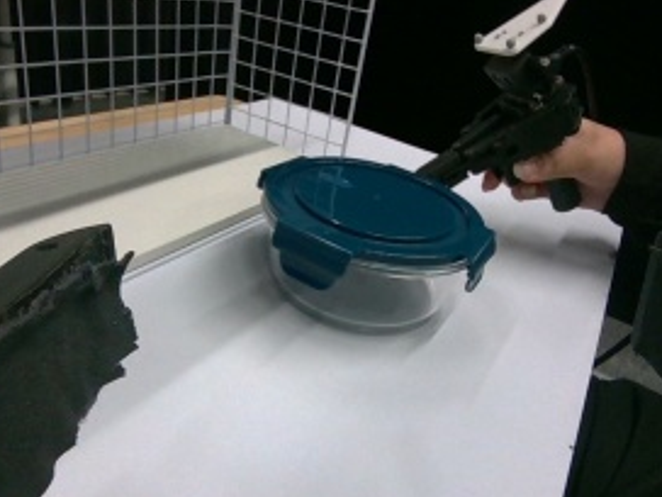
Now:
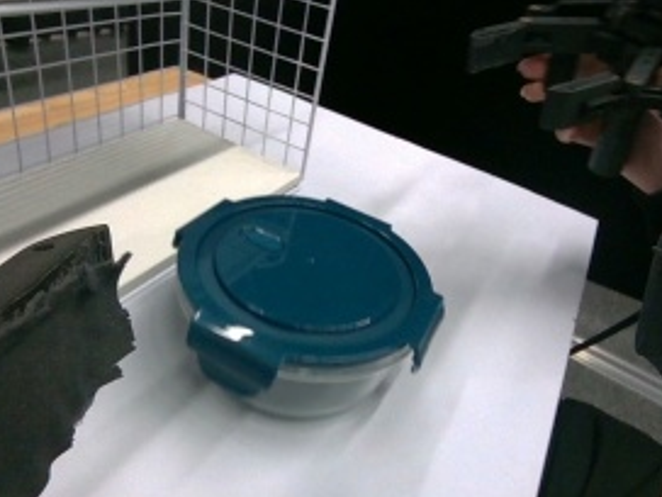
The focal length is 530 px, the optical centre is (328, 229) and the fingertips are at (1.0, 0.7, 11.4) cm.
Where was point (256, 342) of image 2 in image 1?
[333, 239]
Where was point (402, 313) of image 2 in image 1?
[458, 236]
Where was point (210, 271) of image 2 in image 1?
[292, 196]
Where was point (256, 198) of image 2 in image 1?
[326, 158]
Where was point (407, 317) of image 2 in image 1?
[463, 239]
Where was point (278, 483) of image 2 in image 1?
[346, 375]
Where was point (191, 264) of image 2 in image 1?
[275, 191]
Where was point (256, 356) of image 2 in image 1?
[334, 246]
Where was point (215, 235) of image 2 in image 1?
[290, 177]
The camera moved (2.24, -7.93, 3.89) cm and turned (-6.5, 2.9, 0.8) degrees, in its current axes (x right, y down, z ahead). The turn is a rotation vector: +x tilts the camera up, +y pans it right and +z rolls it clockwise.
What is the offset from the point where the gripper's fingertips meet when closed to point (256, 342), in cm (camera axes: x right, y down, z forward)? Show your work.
Same point in image 1: (333, 239)
Lens distortion: small
With the camera's turn undone = (333, 239) rotated by (6.5, -2.9, -0.8) degrees = (306, 179)
Shift in y = 179 − 342 = -163 px
Pixels from centre = 179 − 229 = -50 px
Depth = (focal length × move down − pixels from centre × move ahead) ÷ shift = (530 × (-7.93) − (-50) × 3.89) ÷ (-163) = (-4202.9 − (-194.5)) ÷ (-163) = -4008.4 ÷ (-163) = 24.6 cm
Right of the camera = (x − centre x) × depth ÷ focal length = (256 − 328) × 24.6 ÷ 530 = -3.3 cm
Down from the camera = (y − centre y) × depth ÷ focal length = (342 − 229) × 24.6 ÷ 530 = 5.2 cm
From the fingertips = (right, down, depth) − fingertips = (-3.3, 5.2, 24.6) − (1.0, 0.7, 11.4) = (-4.3, 4.5, 13.2) cm
Between the fingers? no
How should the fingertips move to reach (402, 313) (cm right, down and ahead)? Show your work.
Same point in image 1: (458, 236)
Lens distortion: small
With the camera's turn undone = (458, 236) rotated by (6.5, -2.9, -0.8) degrees = (430, 174)
Shift in y = 174 − 313 = -139 px
Pixels from centre = 174 − 229 = -55 px
Depth = (focal length × move down − pixels from centre × move ahead) ÷ shift = (530 × (-7.93) − (-55) × 3.89) ÷ (-139) = (-4202.9 − (-213.95)) ÷ (-139) = -3988.95 ÷ (-139) = 28.7 cm
Right of the camera = (x − centre x) × depth ÷ focal length = (402 − 328) × 28.7 ÷ 530 = 4.0 cm
Down from the camera = (y − centre y) × depth ÷ focal length = (313 − 229) × 28.7 ÷ 530 = 4.5 cm
From the fingertips = (right, down, depth) − fingertips = (4.0, 4.5, 28.7) − (1.0, 0.7, 11.4) = (3.0, 3.8, 17.3) cm
Between the fingers? no
